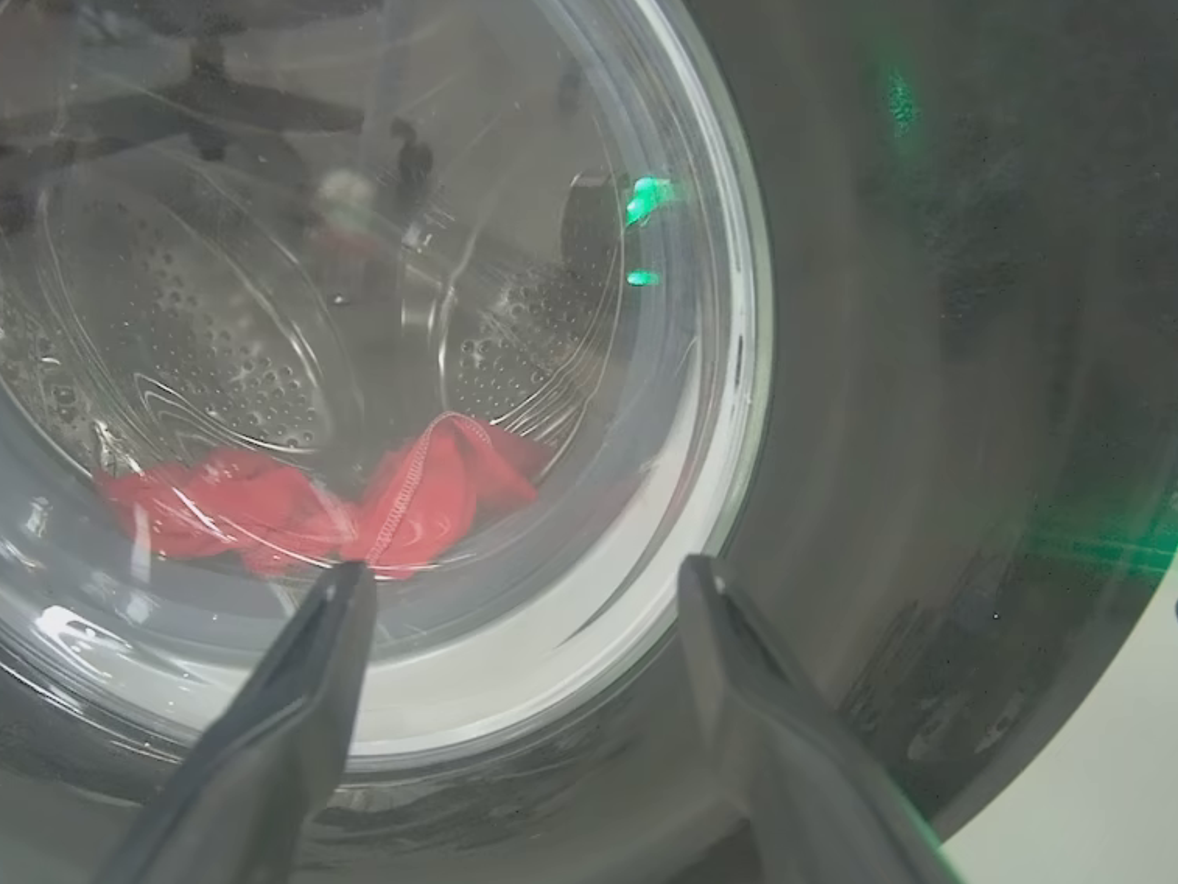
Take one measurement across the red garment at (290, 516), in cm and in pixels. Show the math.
True size ≈ 18.9 cm
Opposite edges: (144, 539), (530, 479)
Apparent size = √((530 − 144)² + (539 − 479)²) = 391 px
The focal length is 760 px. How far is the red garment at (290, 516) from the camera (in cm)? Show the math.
Depth = focal length × true size ÷ apparent size = 760 × 18.9 ÷ 391 = 36.7 cm
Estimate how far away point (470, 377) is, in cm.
35.9
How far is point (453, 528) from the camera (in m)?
0.38
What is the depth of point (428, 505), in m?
0.38
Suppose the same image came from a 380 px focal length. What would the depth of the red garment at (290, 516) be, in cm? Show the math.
Depth = focal length × true size ÷ apparent size = 380 × 18.9 ÷ 391 = 18.4 cm
